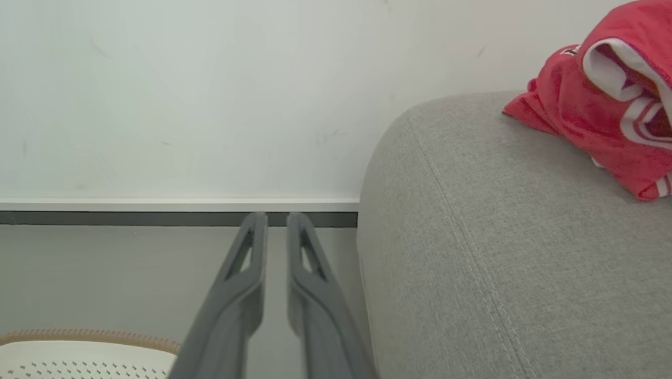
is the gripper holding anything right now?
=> no, nothing
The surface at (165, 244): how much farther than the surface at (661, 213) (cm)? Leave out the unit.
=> 43.3
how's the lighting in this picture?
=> it's fairly bright and even, with no harsh shadows.
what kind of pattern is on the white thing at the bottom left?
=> small dark holes or dots
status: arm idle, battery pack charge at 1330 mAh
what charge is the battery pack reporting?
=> the battery pack is at 1330 mAh.
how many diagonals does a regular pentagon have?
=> five
